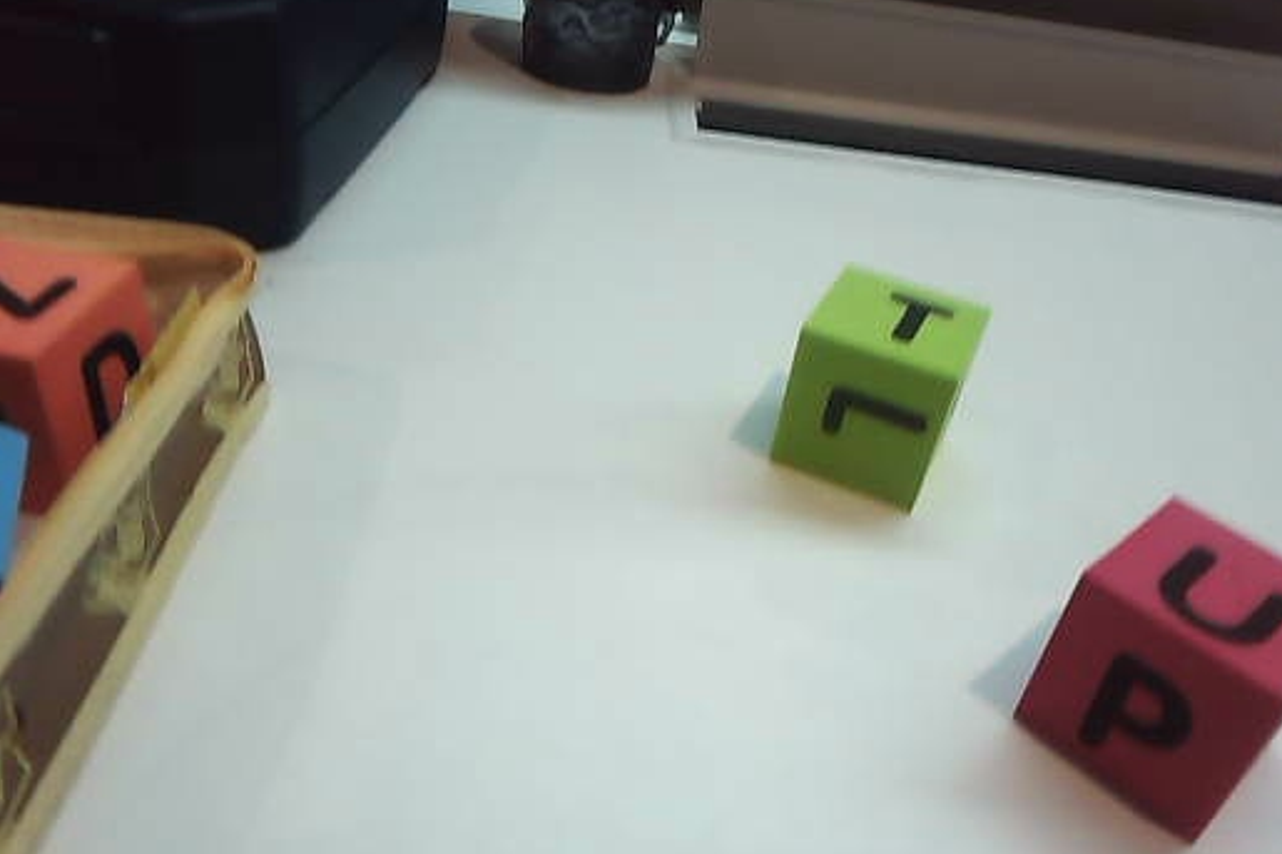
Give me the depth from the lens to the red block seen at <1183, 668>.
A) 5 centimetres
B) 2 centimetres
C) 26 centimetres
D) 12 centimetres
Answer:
C
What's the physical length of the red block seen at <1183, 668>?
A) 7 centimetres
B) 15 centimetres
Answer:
A
